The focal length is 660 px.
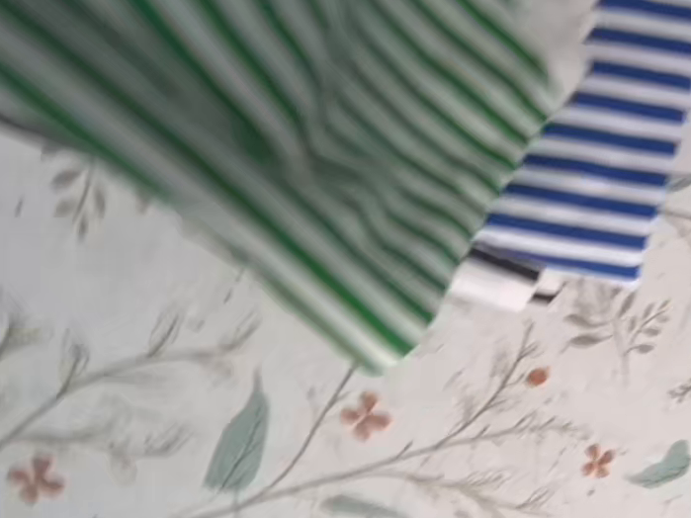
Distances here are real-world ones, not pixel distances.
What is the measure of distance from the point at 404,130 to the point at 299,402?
0.08m

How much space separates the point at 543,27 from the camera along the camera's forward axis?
0.20 m

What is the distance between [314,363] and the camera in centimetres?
21.7

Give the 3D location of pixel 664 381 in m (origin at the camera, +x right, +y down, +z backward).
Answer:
(0.114, 0.040, -0.220)

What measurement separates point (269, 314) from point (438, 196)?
63 mm

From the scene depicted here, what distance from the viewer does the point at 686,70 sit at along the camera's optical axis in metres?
0.20

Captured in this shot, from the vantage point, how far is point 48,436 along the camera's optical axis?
8.48 inches

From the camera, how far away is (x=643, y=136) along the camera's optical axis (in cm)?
20.0

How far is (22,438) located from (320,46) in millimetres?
127

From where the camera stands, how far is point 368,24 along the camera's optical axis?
19.0 cm

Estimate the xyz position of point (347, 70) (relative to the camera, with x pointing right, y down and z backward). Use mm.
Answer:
(3, -44, -189)

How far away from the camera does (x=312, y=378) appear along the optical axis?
0.22 meters

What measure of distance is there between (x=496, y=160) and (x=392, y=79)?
0.112 feet

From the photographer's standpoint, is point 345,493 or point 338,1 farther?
point 345,493

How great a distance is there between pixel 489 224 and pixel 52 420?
13.0 centimetres

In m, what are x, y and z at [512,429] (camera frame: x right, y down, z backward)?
(0.056, 0.054, -0.219)

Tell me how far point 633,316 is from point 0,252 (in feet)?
0.60

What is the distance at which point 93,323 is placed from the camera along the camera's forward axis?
215 mm

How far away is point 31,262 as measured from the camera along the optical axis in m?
0.21
